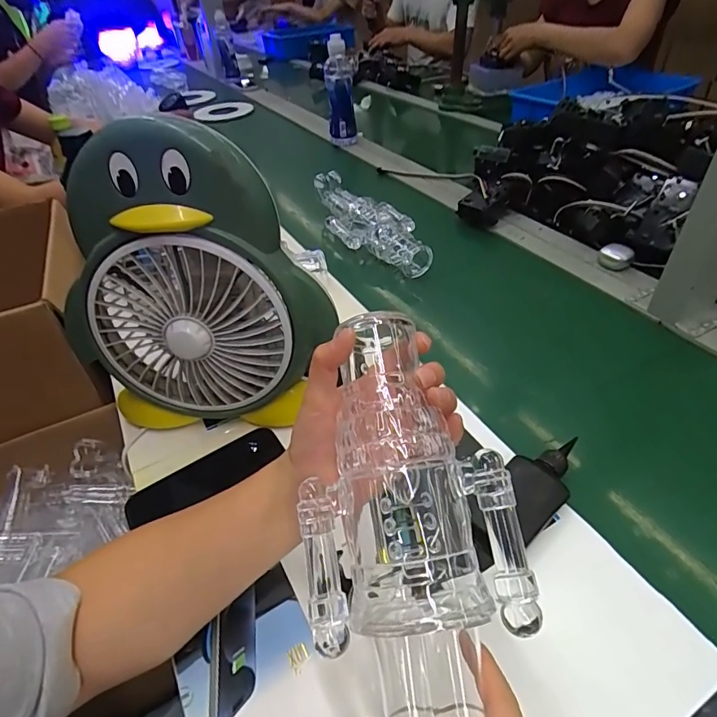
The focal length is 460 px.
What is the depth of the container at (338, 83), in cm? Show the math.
Edge pixels: (335, 33), (343, 146)
True size ≈ 27.2 cm
Apparent size = √((343 - 335)² + (146 - 33)²) = 113 px
Depth = focal length × true size / apparent size = 460 × 27.2 / 113 = 110.7 cm
